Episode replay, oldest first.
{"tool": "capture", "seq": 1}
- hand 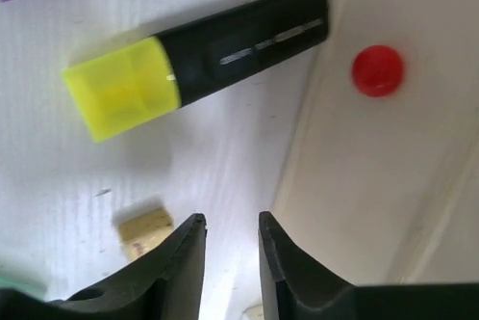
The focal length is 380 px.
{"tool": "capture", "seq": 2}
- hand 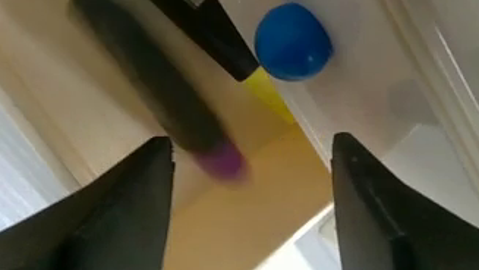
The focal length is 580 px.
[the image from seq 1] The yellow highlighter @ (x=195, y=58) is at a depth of 13 cm.
